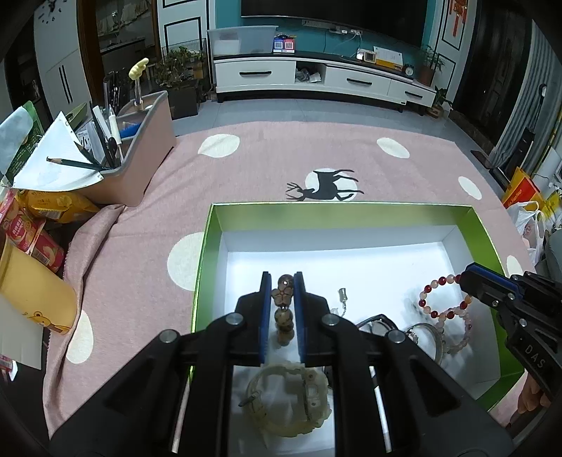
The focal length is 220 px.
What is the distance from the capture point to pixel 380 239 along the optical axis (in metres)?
0.208

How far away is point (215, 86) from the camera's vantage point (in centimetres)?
137.0

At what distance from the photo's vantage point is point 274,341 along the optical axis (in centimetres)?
16.2

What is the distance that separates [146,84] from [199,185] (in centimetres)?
319.0

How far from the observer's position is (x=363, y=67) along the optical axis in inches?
50.76

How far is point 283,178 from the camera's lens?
287 millimetres

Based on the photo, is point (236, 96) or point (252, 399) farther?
point (236, 96)

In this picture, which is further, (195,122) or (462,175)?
(195,122)

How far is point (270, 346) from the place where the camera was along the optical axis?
159mm

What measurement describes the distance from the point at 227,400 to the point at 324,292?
0.157 meters

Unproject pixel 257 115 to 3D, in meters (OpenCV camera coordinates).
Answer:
(-0.161, -0.727, 1.331)

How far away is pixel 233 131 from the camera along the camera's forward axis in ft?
1.150

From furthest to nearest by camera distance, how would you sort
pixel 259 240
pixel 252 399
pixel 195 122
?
pixel 195 122 > pixel 259 240 > pixel 252 399

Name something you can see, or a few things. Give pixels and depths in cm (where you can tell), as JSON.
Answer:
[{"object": "pale carved bangle", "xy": [288, 401]}, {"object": "brown bead bracelet", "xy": [283, 309]}, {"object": "yellow bottle", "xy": [32, 292]}, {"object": "pink bin", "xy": [148, 141], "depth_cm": 24.9}, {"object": "small bell", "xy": [342, 295], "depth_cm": 18.8}, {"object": "green box", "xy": [207, 246], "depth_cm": 14.0}]

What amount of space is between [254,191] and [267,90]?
5.084 ft

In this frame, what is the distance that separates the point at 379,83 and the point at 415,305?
1883mm

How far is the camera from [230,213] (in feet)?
0.537

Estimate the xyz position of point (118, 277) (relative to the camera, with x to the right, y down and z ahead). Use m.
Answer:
(-0.180, 0.060, 0.184)
